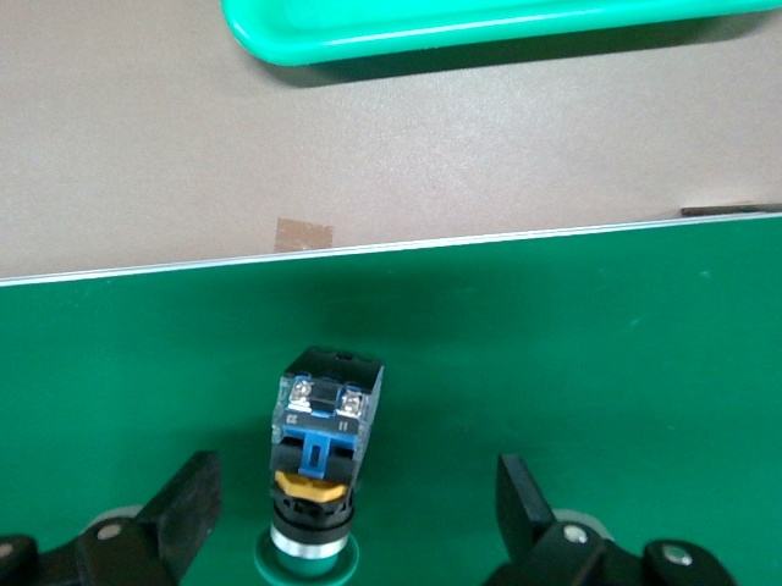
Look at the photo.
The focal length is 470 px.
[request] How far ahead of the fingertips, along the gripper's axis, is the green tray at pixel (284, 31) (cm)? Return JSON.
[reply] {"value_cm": 6.8}
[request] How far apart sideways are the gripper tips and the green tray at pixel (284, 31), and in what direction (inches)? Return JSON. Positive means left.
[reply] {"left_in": 1.5}
